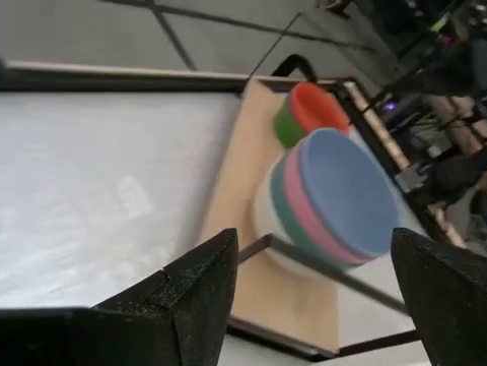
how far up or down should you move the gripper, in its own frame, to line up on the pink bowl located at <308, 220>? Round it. down: 3 inches
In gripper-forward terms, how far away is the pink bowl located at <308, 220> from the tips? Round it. 7 inches
